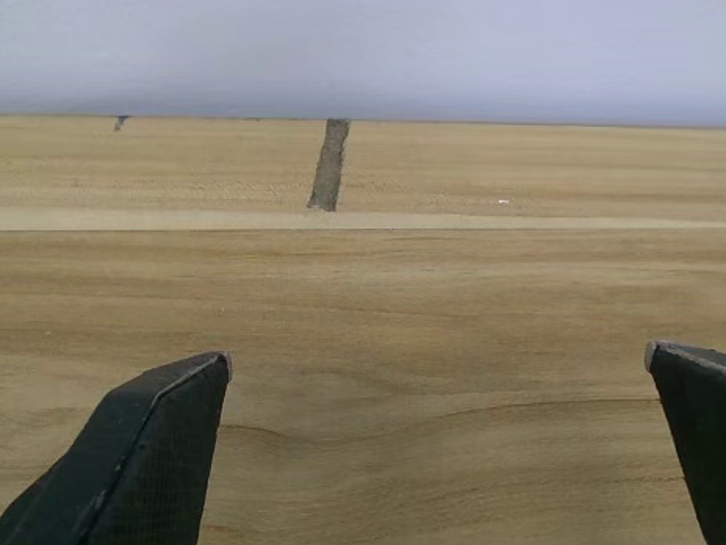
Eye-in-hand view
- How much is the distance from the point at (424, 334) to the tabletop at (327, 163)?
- 2.9 inches
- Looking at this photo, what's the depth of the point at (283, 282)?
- 6.5 inches
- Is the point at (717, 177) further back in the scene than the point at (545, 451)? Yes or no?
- yes
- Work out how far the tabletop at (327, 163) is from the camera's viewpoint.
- 7.9 inches
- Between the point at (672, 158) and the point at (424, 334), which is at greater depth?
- the point at (672, 158)
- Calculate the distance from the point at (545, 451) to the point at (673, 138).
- 5.6 inches
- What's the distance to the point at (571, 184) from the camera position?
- 7.7 inches
